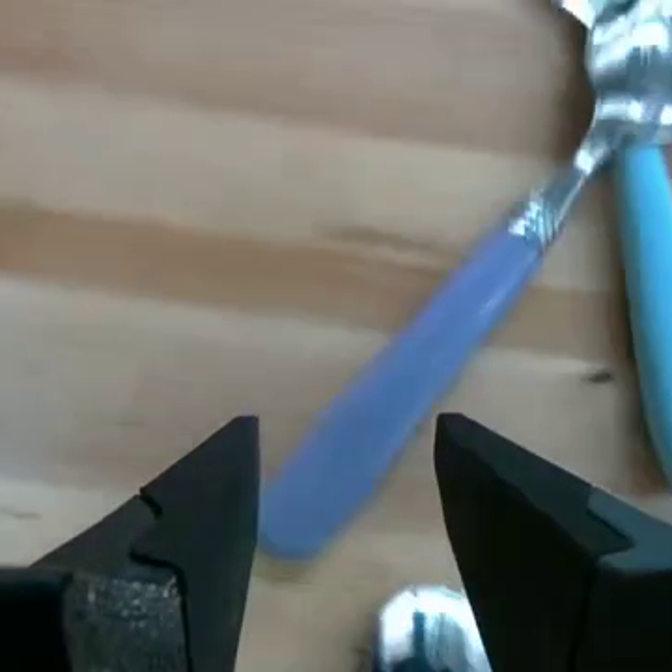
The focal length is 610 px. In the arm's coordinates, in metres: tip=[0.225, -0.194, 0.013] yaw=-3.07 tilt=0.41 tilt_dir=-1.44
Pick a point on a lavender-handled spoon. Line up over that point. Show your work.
Lavender-handled spoon: at (434, 355)
Spot straight below the gripper: (342, 425)
Error right in the picture ≈ 0.020 m
Error up in the picture ≈ 0.016 m
Picture right, in the arm's axes = (cos(yaw), sin(yaw)) = (cos(-3.07), sin(-3.07)) = (-0.997, -0.072)
Picture up, in the arm's axes = (-sin(yaw), cos(yaw)) = (0.072, -0.997)
Move = error right · picture right + error up · picture up = 0.020 · (-0.997, -0.072) + 0.016 · (0.072, -0.997) = (-0.019, -0.017) m
New position = tip + move = (0.225, -0.194) + (-0.019, -0.017) = (0.206, -0.211) m
Distance to move = √((-0.019)² + (-0.017)²) = 0.025 m
Lined up before the move (within 0.02 m)? 0.025 ≥ 0.02, so no
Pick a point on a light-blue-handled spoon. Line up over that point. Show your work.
Light-blue-handled spoon: at (665, 355)
Spot straight below the gripper: (342, 425)
Error right in the picture ≈ 0.071 m
Error up in the picture ≈ 0.016 m
Picture right, in the arm's axes = (cos(yaw), sin(yaw)) = (cos(-3.07), sin(-3.07)) = (-0.997, -0.072)
Picture up, in the arm's axes = (-sin(yaw), cos(yaw)) = (0.072, -0.997)
Move = error right · picture right + error up · picture up = 0.071 · (-0.997, -0.072) + 0.016 · (0.072, -0.997) = (-0.070, -0.021) m
New position = tip + move = (0.225, -0.194) + (-0.070, -0.021) = (0.155, -0.215) m
Distance to move = √((-0.070)² + (-0.021)²) = 0.073 m
Lined up before the move (within 0.02 m)? 0.073 ≥ 0.02, so no
